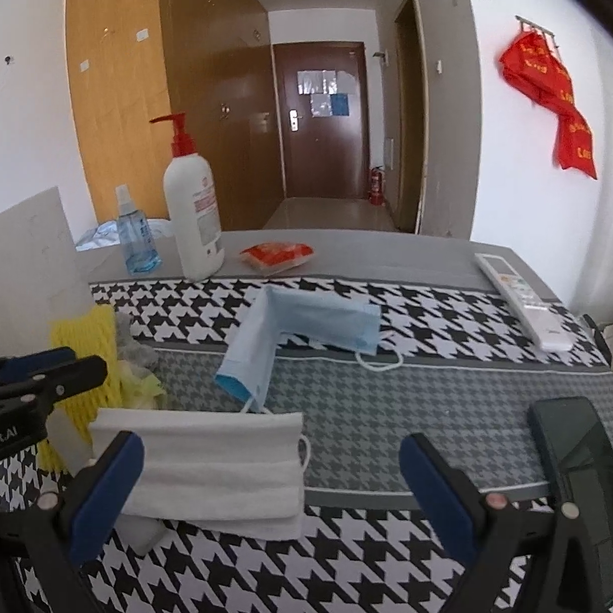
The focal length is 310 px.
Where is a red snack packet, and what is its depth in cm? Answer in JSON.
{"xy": [268, 257], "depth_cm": 34.1}
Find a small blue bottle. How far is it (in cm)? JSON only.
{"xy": [142, 257], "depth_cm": 38.5}
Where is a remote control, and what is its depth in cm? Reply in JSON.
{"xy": [536, 314], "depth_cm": 22.4}
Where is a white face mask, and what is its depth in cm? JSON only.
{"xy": [215, 470], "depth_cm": 15.0}
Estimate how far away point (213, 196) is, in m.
0.332
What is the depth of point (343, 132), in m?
2.875
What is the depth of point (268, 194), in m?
2.796
